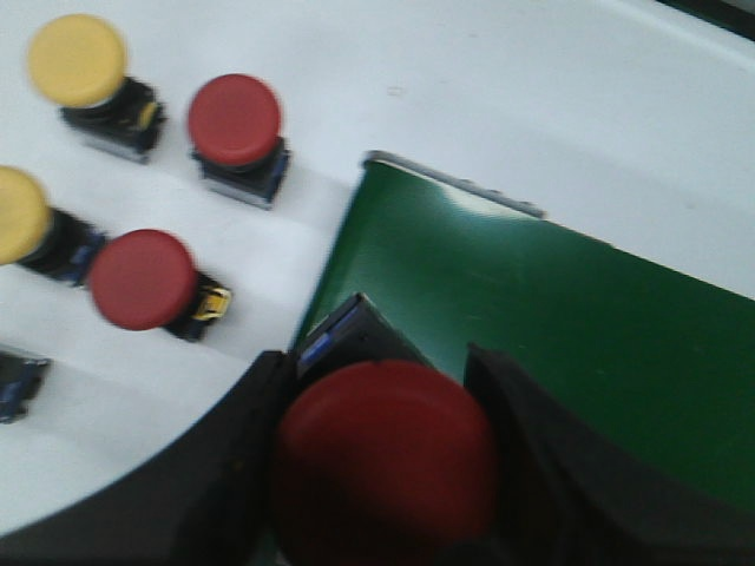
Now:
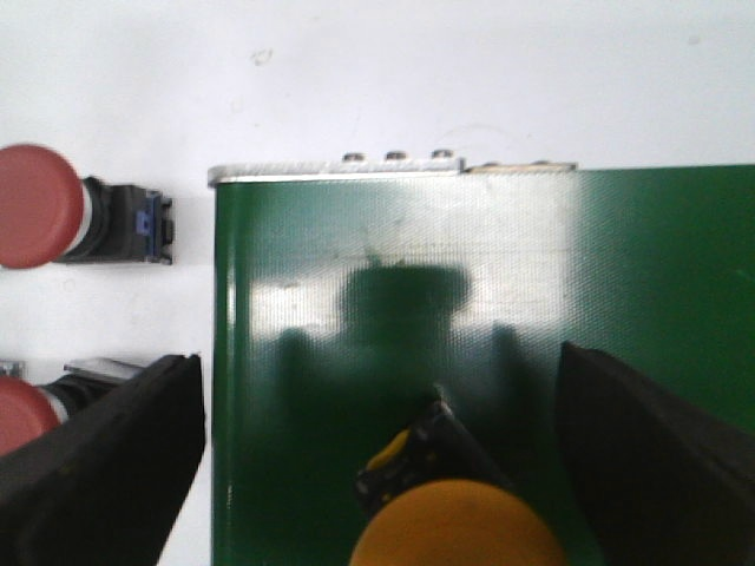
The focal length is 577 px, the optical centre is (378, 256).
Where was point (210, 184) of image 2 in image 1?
[366, 161]
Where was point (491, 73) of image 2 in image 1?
[550, 171]
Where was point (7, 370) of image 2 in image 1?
[108, 238]
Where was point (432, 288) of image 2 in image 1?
[494, 289]
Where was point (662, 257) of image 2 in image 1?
[647, 326]
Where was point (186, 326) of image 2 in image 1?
[262, 260]
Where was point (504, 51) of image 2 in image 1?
[564, 160]
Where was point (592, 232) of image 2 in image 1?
[609, 293]
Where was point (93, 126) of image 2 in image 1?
hidden
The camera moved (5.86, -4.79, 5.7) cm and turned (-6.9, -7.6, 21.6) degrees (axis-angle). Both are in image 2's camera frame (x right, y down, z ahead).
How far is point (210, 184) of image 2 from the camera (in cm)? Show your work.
Match in image 1: (366, 161)
Lens distortion: small
With the camera's turn undone = (366, 161) rotated by (6.9, 7.6, -21.6) degrees = (393, 86)
Disparity in x = 393 - 210 = 183 px
Pixels from centre = 393 - 378 = 15 px
Depth = (focal length * move right - pixels from centre * move ahead) / disparity = (577 * 5.86 - 15 * 5.7) / 183 = (3381.22 - 85.5) / 183 = 3295.72 / 183 = 18.0 cm
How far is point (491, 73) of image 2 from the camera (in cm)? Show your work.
Match in image 1: (550, 171)
Lens distortion: small
With the camera's turn undone = (550, 171) rotated by (6.9, 7.6, -21.6) degrees = (581, 16)
Disparity in x = 581 - 491 = 90 px
Pixels from centre = 581 - 378 = 203 px
Depth = (focal length * move right - pixels from centre * move ahead) / disparity = (577 * 5.86 - 203 * 5.7) / 90 = (3381.22 - 1157.1) / 90 = 2224.12 / 90 = 24.7 cm
